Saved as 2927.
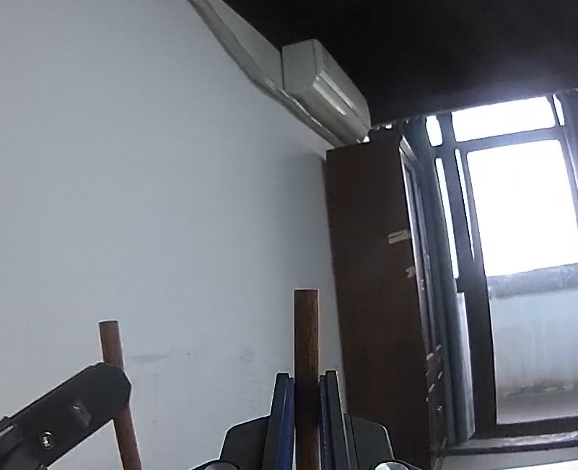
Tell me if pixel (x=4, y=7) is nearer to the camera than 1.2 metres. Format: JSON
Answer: {"value": true}
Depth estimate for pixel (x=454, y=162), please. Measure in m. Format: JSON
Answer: {"value_m": 3.00}
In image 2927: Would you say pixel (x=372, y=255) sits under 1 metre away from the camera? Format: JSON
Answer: {"value": false}
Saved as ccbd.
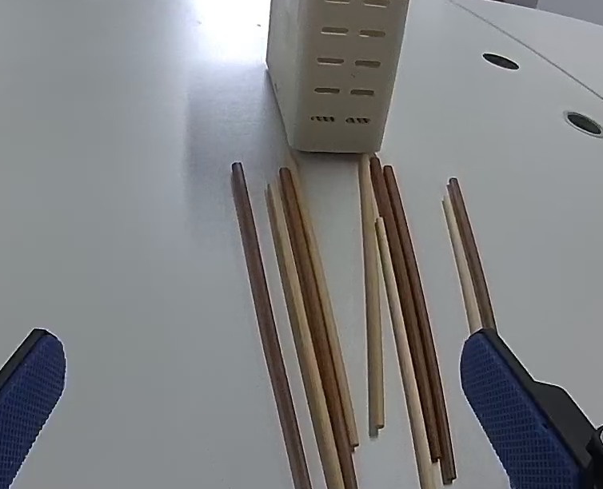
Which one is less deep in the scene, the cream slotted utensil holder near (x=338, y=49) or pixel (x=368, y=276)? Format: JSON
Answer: {"value": "pixel (x=368, y=276)"}
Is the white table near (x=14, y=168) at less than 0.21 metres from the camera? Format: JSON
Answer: {"value": false}
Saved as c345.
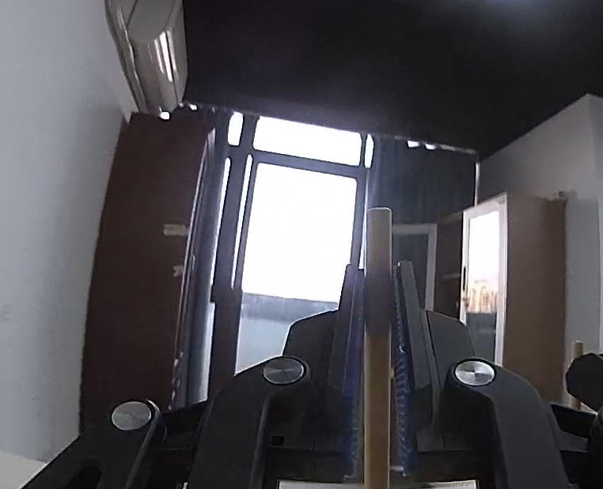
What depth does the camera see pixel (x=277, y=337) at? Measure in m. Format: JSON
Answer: {"value_m": 3.18}
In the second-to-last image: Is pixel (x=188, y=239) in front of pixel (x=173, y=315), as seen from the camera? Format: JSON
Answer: {"value": false}
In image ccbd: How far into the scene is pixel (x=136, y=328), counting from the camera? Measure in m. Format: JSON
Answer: {"value_m": 0.22}
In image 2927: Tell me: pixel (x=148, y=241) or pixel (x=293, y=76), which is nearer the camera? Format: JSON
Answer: {"value": "pixel (x=148, y=241)"}
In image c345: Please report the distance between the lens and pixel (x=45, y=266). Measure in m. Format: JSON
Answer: {"value_m": 1.48}
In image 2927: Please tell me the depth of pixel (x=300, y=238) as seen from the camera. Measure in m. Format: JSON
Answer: {"value_m": 1.95}
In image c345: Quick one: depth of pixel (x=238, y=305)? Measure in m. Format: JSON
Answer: {"value_m": 3.13}
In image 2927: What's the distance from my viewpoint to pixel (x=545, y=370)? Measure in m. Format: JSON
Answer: {"value_m": 2.57}
